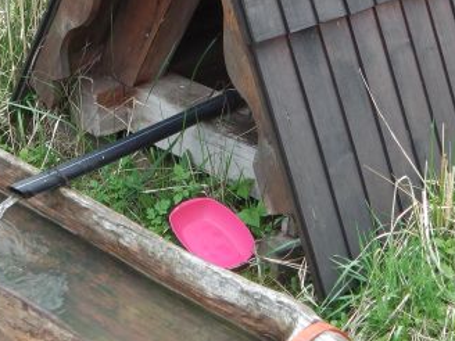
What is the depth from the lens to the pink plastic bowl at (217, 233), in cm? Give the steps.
Edges: (179, 203), (246, 264)
True span parallel to the image plane ≈ 31.0 cm
Span in the image = √((246 - 179)² + (264 - 203)²) = 91 px
Focal length ≈ 920 px
Depth = focal length · true span / span in the image = 920 · 31.0 / 91 = 313.4 cm
